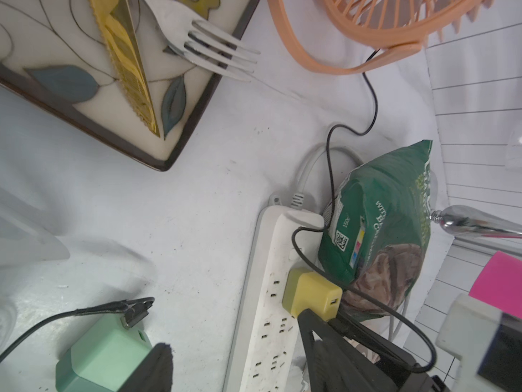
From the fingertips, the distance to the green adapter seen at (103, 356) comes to 4 inches.
